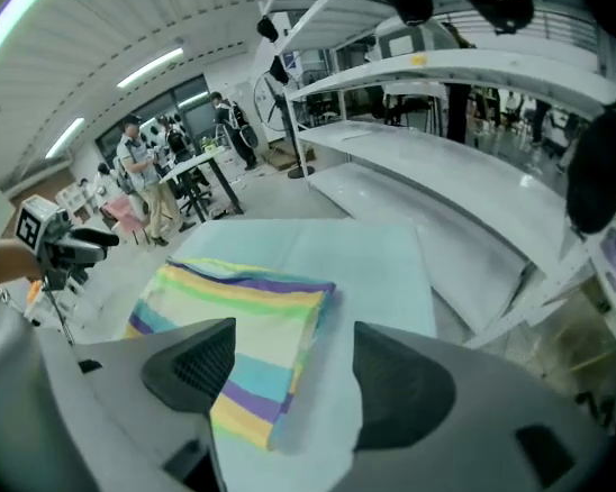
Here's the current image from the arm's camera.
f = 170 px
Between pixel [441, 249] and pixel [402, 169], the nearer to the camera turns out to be pixel [402, 169].
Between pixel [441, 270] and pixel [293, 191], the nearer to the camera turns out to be pixel [441, 270].
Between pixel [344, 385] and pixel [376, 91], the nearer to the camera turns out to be pixel [344, 385].
